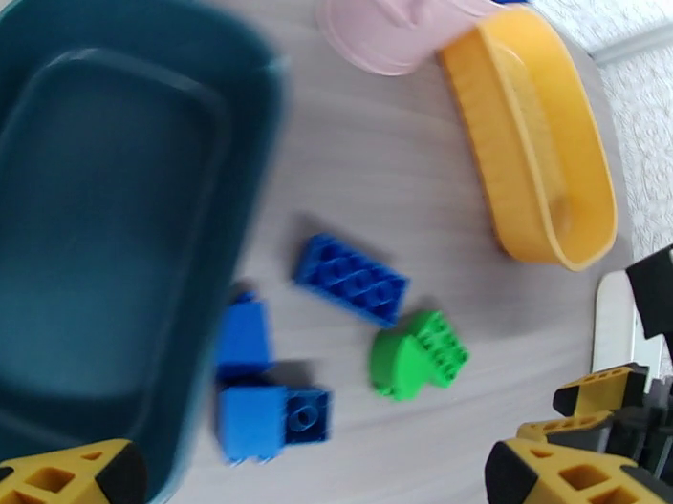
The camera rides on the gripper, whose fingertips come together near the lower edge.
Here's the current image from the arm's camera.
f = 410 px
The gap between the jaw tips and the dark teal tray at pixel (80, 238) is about 7 inches.
